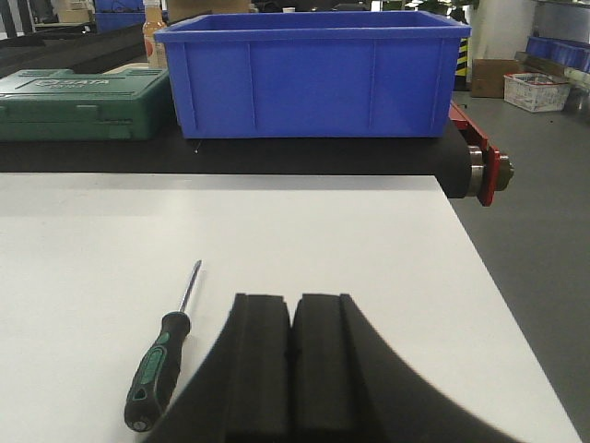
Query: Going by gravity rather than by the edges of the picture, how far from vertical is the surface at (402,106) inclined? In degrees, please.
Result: 3°
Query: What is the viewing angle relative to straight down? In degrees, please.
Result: 62°
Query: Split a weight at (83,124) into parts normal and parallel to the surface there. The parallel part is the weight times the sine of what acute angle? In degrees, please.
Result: 88°
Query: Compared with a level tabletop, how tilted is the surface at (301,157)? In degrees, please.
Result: 35°
